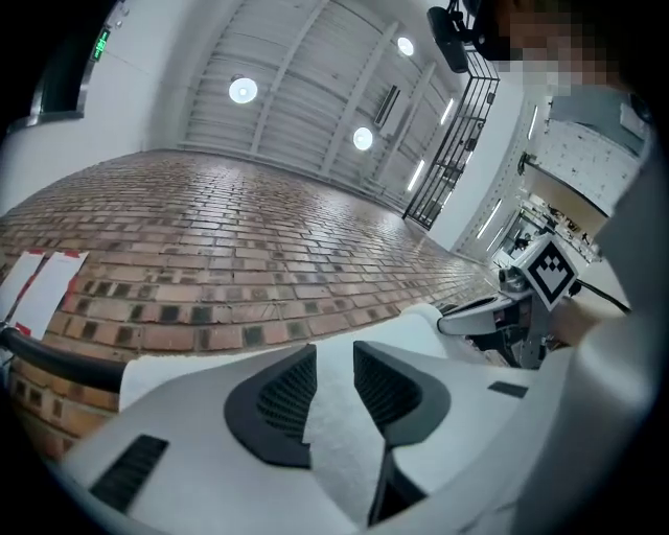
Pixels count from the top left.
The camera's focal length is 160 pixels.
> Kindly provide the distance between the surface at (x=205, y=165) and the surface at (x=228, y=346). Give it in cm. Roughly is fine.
around 206 centimeters
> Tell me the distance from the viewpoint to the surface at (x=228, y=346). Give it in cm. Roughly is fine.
around 25 centimeters
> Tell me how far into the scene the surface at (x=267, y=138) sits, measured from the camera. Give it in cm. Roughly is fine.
around 291 centimeters
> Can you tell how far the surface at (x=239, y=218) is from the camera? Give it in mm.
around 659 millimeters
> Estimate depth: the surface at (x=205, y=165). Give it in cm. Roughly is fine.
around 131 centimeters
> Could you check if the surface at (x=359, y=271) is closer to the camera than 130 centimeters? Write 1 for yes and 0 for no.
1
